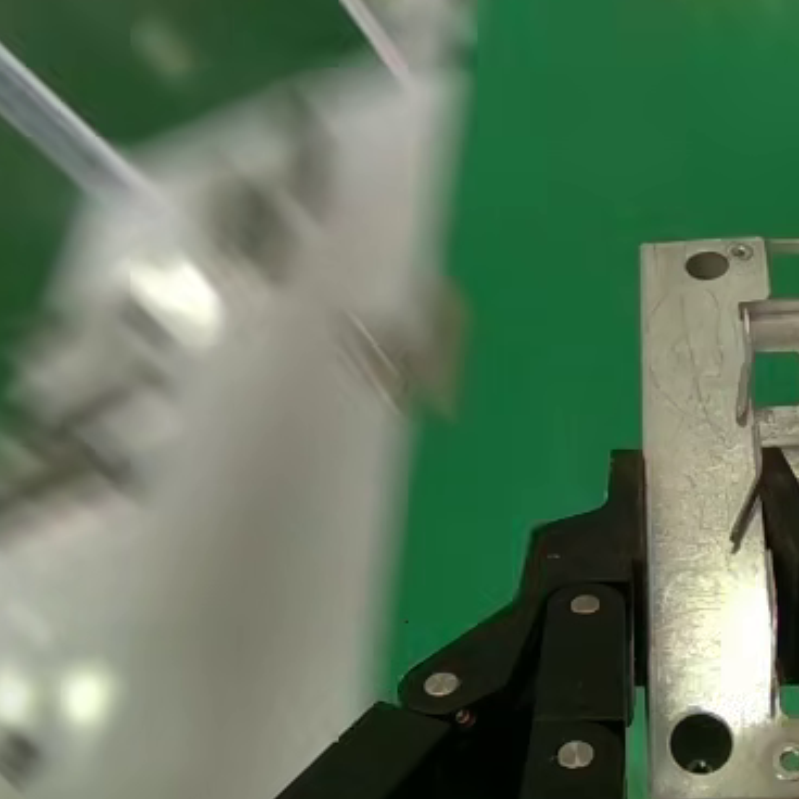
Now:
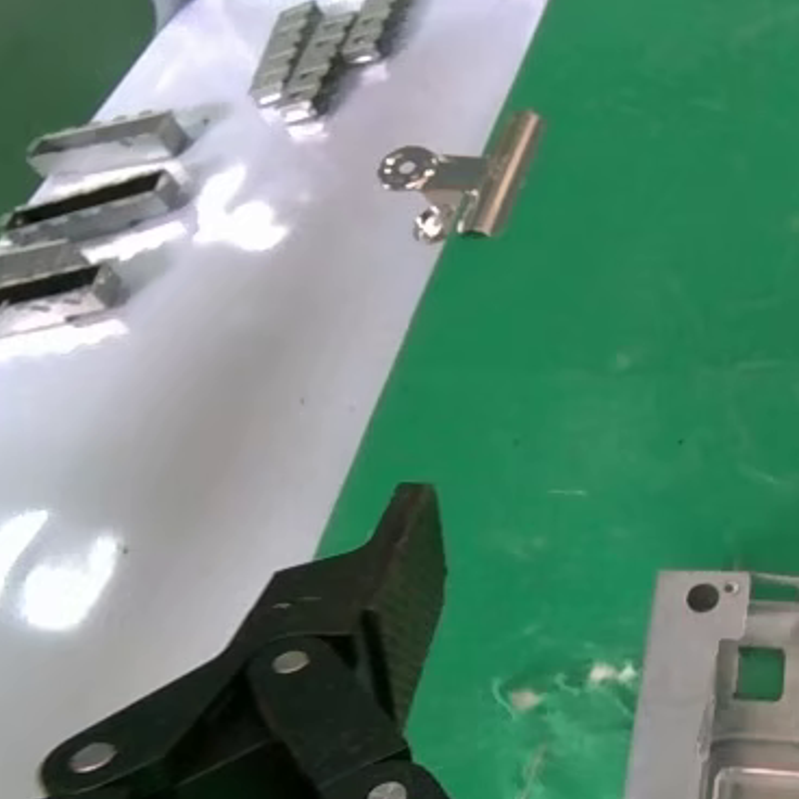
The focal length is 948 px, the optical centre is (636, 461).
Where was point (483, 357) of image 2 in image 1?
[473, 496]
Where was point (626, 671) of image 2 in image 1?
hidden
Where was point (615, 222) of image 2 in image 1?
[552, 352]
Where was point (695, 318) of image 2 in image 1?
hidden
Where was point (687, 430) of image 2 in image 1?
hidden
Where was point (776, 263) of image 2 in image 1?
hidden
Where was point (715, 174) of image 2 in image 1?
[624, 292]
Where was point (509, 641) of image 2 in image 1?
hidden
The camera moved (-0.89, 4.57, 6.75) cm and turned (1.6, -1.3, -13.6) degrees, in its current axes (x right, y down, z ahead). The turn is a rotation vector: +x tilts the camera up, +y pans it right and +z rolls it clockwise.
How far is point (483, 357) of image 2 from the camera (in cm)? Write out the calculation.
Match in image 1: (473, 496)
Lens distortion: small
Without the rotation = (473, 496) rotated by (-1.6, 1.3, 13.6) degrees = (488, 485)
Disparity in y = 485 - 357 = 128 px
Pixels from centre = 485 - 461 = 24 px
Depth = (focal length * move down - pixels from centre * move ahead) / disparity = (948 * 4.57 - 24 * 6.75) / 128 = (4332.36 - 162) / 128 = 4170.36 / 128 = 32.6 cm
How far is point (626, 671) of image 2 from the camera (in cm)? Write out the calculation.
Match in image 1: hidden, so can't triangulate
Depth ~ 24.1 cm
